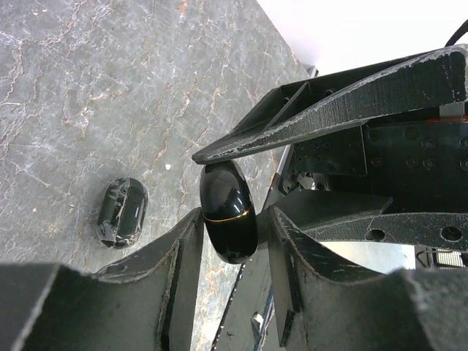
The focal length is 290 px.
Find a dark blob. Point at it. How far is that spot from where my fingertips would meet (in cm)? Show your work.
Where the fingertips would meet: pixel (234, 212), depth ~ 14.9 cm
Dark blob: pixel (124, 205), depth ~ 25.5 cm
Ahead = object depth - fingertip depth = 25.5 - 14.9 = 10.6 cm
Right of the fingertips ~ -10.0 cm
Down from the fingertips ~ 0.7 cm
Straight-line distance = sqrt(ahead**2 + right**2 + down**2) = sqrt(10.6**2 + (-10.0)**2 + 0.7**2) = 14.6 cm
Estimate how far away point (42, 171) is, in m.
0.241
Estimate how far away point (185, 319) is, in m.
0.094
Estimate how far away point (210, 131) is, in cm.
39.4
